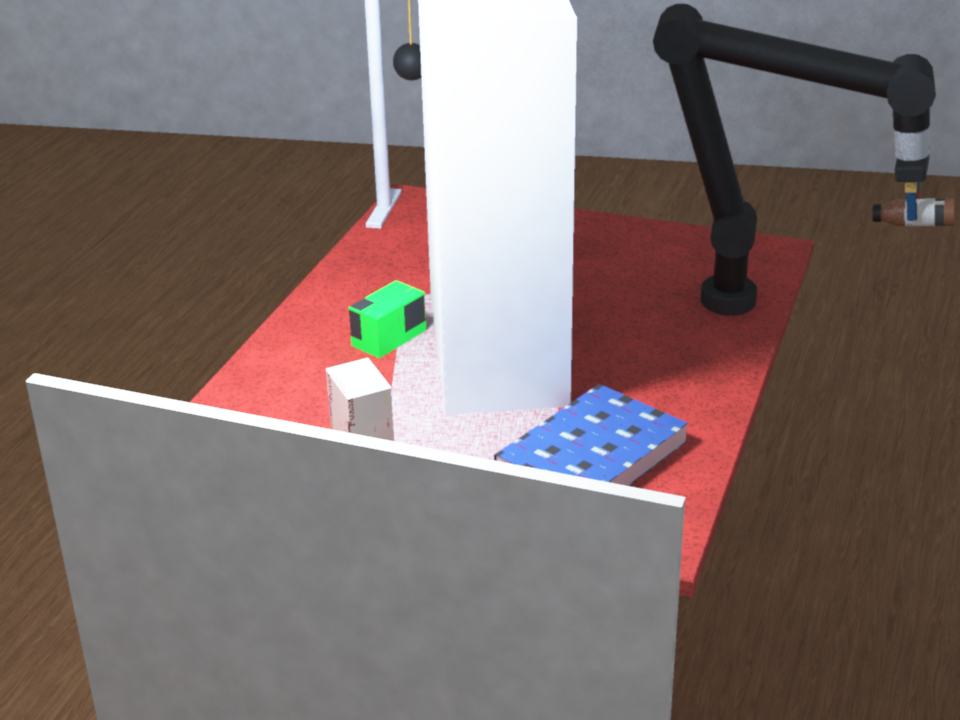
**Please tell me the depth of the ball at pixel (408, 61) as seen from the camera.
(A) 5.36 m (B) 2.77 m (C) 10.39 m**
(B) 2.77 m

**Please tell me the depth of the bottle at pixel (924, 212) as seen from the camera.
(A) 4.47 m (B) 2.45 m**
(B) 2.45 m

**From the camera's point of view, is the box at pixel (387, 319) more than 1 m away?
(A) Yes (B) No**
(A) Yes

